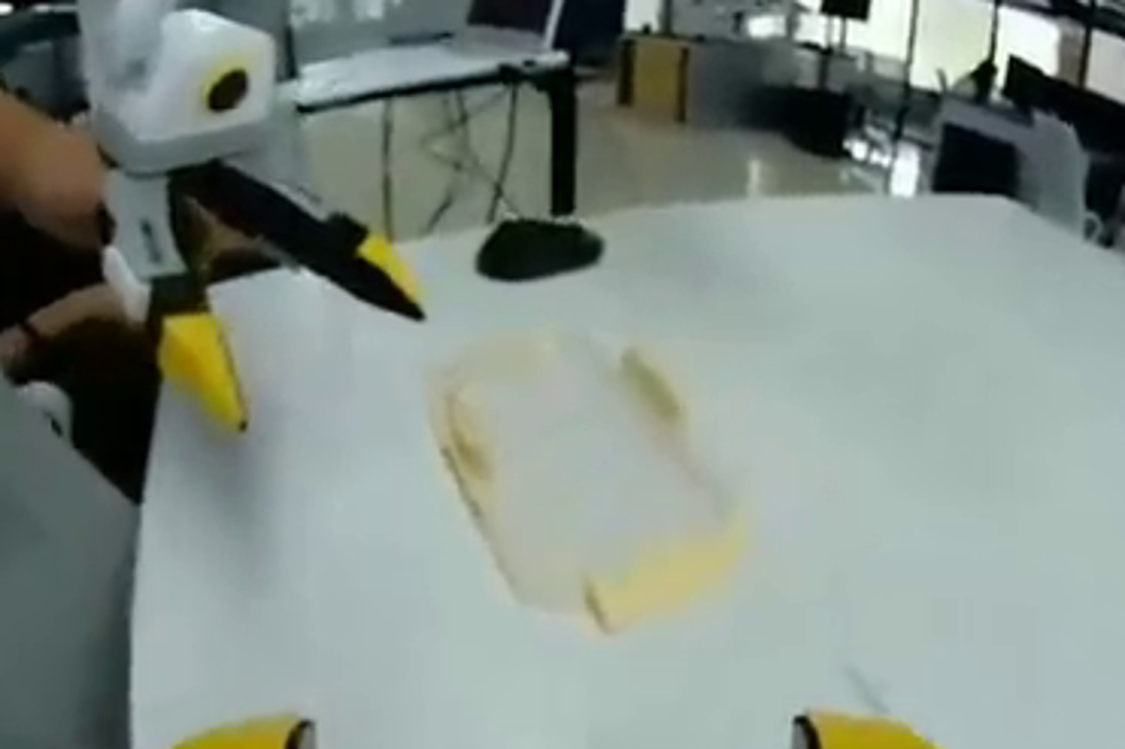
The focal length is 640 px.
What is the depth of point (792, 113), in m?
4.364
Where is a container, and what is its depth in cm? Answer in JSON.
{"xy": [583, 468], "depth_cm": 30.9}
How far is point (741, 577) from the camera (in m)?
0.252
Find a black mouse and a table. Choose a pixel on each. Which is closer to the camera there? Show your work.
Black mouse: pixel (541, 247), depth ~ 48.7 cm
Table: pixel (1023, 462), depth ~ 30.8 cm
Depths: 30.8 < 48.7
Closer: table
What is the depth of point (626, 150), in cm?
383.7
